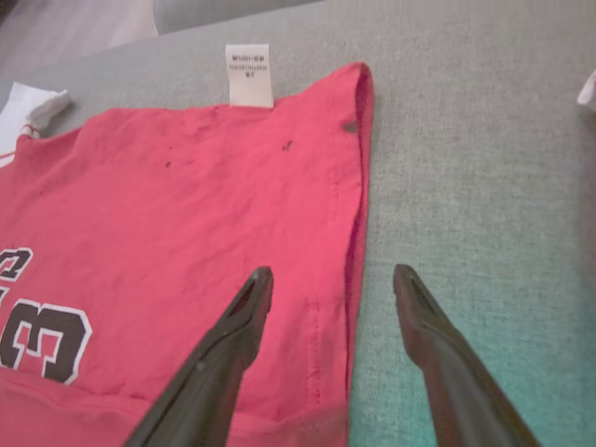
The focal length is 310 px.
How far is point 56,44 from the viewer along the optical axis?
139.8cm

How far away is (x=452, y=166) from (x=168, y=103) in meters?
0.20

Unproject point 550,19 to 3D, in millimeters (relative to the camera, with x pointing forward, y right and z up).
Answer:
(159, 143, 117)

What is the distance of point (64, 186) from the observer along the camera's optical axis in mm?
231

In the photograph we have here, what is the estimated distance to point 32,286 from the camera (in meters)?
0.20

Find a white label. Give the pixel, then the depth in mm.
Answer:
(249,75), 186 mm

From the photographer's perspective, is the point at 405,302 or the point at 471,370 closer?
the point at 471,370

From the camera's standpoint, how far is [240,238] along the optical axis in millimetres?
160

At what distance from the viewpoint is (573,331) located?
10.2 centimetres

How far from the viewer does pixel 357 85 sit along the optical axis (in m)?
0.16

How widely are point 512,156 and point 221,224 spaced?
0.14 metres

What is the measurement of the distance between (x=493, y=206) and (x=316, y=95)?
0.11 meters

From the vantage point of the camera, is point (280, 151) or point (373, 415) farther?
point (280, 151)

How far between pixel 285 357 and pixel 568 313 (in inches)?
4.32

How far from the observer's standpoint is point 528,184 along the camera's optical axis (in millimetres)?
125

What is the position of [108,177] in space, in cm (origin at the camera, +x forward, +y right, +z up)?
(21.4, -12.3, 3.0)

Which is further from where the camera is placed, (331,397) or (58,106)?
(58,106)

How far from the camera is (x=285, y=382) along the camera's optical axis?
126 mm
